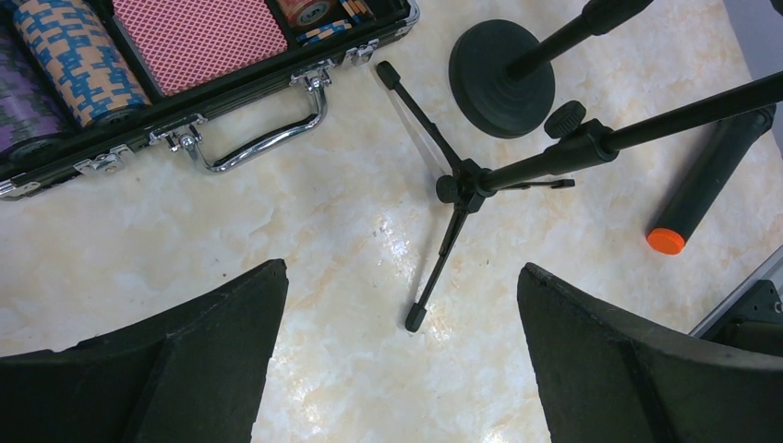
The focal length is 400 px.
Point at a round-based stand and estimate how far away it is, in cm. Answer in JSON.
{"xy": [504, 105], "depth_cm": 35.6}
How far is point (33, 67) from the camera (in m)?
0.221
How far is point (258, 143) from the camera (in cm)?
28.1
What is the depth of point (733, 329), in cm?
44.6
